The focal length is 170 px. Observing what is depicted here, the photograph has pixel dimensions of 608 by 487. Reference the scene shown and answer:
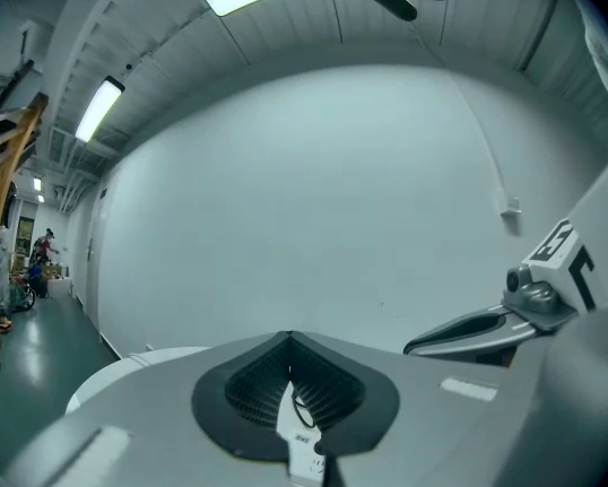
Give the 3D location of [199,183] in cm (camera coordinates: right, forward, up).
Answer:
(-55.9, 79.6, 32.9)

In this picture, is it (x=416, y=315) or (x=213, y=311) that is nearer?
(x=416, y=315)

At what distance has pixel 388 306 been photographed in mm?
500

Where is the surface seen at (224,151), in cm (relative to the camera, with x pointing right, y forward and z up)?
(-41.6, 78.7, 49.3)

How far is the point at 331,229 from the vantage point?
58.6 centimetres

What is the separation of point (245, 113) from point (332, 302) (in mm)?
1064

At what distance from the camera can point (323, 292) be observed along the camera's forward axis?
1.830 ft

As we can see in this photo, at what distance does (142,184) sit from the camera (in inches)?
39.63

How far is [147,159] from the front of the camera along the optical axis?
3.508 ft

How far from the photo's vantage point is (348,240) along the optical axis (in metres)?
0.566

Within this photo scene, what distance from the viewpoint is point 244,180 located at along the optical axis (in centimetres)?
71.6

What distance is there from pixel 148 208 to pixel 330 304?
51.91 inches

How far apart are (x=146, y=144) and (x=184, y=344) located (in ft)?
6.157

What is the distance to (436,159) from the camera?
52.7 cm

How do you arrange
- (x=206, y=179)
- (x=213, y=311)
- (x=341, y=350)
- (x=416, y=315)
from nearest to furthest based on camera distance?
(x=341, y=350) → (x=416, y=315) → (x=213, y=311) → (x=206, y=179)

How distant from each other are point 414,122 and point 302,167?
0.519m

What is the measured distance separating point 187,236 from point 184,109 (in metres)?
1.254

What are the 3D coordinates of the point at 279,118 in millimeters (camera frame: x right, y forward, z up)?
(-110, 733, 626)

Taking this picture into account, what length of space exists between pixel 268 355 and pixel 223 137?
108.2 centimetres

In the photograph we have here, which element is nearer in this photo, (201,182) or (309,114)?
(309,114)

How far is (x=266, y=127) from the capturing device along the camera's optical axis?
0.743m

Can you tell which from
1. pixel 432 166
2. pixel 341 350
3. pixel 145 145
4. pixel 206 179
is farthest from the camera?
pixel 145 145

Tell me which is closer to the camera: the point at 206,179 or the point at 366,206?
the point at 366,206
